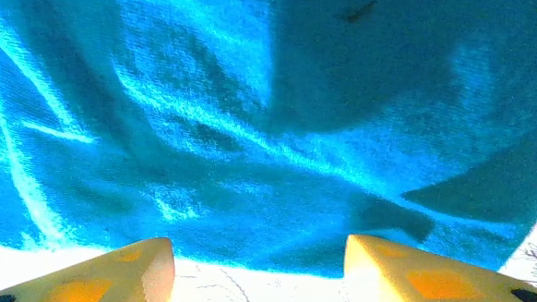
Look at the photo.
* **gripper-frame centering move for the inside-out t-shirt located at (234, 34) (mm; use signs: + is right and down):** -6, -55
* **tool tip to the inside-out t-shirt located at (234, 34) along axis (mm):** 9
